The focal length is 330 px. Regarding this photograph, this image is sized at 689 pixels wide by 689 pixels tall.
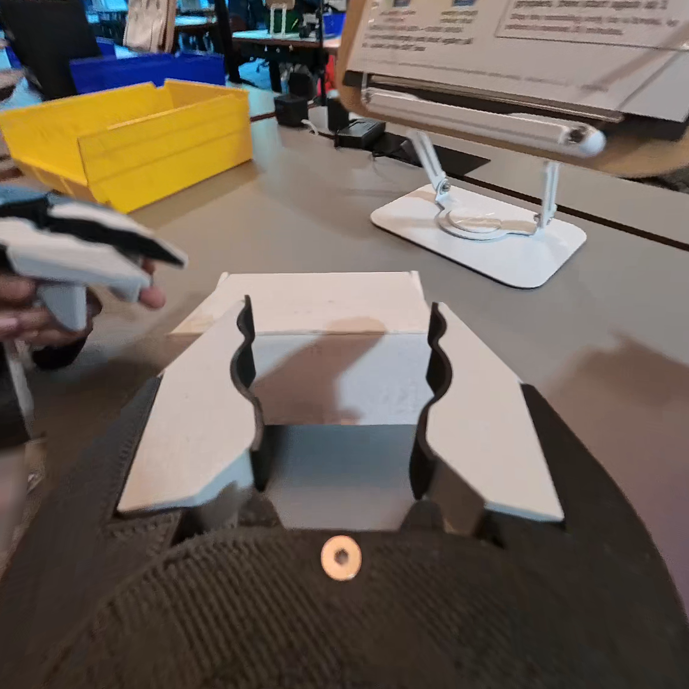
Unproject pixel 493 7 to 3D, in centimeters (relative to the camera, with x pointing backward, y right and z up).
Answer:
(-23.7, 11.1, 25.3)

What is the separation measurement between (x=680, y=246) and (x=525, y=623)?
51.5cm

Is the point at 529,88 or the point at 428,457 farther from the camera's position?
the point at 529,88

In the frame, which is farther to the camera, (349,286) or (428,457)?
(349,286)

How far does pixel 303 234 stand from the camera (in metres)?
0.41

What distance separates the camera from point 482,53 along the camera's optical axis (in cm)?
24.7

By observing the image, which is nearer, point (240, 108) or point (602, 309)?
point (602, 309)

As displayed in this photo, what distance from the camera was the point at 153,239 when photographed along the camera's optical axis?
193 millimetres

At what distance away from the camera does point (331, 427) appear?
0.760 ft

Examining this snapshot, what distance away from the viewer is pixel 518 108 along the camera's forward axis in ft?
0.80

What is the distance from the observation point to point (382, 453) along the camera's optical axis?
0.720 ft

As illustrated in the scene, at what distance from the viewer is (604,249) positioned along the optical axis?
376mm

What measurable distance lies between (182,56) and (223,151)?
578 mm

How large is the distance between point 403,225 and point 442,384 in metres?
0.35

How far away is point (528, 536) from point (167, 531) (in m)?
0.06

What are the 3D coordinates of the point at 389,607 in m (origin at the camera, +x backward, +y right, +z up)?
(-0.047, 0.006, -0.035)

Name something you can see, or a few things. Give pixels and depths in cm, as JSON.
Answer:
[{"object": "yellow bin", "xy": [128, 139], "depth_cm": 40.0}]

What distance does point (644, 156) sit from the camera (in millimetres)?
213
